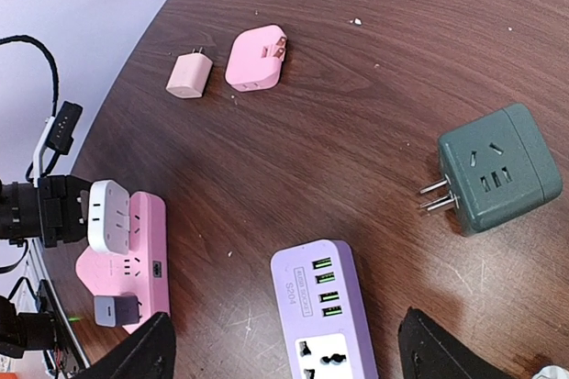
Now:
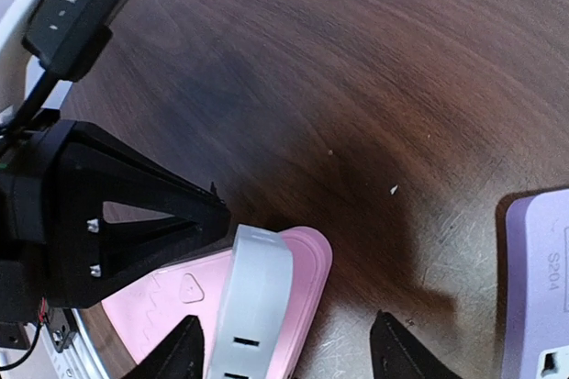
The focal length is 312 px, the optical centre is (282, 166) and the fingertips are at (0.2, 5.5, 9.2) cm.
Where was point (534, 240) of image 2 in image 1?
[276, 276]
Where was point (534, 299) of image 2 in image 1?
[282, 309]
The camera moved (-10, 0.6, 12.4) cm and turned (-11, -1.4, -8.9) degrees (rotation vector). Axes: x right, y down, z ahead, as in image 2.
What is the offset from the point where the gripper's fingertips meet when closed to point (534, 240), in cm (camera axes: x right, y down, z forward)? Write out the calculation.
In image 1: (276, 276)
Lens distortion: too large to triangulate
Estimated depth ~ 8.6 cm
Right of the camera ~ 9.3 cm
Down from the camera ~ 2.7 cm
From the fingertips = (right, down, depth) - fingertips = (9.3, 2.7, 8.6) - (0.2, 5.5, 9.2) = (9.1, -2.8, -0.6) cm
Would the fingertips close on that exact spot? no
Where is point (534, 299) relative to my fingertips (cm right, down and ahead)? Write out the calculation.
In image 1: (282, 309)
Lens distortion: too large to triangulate
Estimated depth ~ 8.1 cm
Right of the camera ~ 9.3 cm
Down from the camera ~ 4.9 cm
From the fingertips = (right, down, depth) - fingertips = (9.3, 4.9, 8.1) - (0.2, 5.5, 9.2) = (9.1, -0.6, -1.1) cm
Would the fingertips close on that exact spot? no
